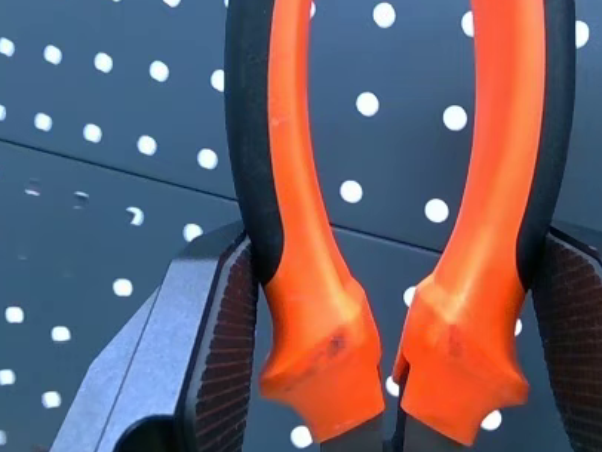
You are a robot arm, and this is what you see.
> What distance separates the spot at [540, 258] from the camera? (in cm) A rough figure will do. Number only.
9
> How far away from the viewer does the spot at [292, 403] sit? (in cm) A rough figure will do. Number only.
9
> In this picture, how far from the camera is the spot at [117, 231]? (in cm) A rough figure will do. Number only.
19
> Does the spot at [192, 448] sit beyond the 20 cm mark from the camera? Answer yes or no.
no
